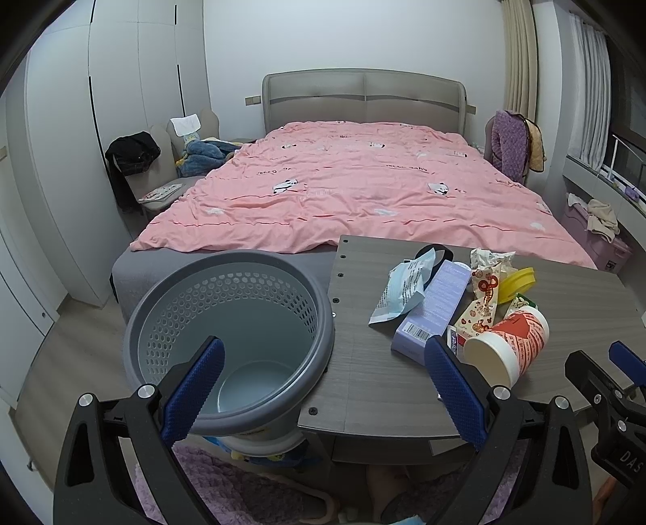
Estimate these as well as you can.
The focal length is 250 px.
(1) Guess how far the grey bin seen at column 230, row 319 is from the lens. No need to be exact.
Solution: 413 mm
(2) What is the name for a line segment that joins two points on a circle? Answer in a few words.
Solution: A chord
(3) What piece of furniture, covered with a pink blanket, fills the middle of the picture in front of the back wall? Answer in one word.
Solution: Bed
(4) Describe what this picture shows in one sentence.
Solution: A bedroom with a pink-covered bed, a grey plastic basket, and a grey table holding a paper cup and assorted packaging, with black and blue gripper jaws in the foreground.
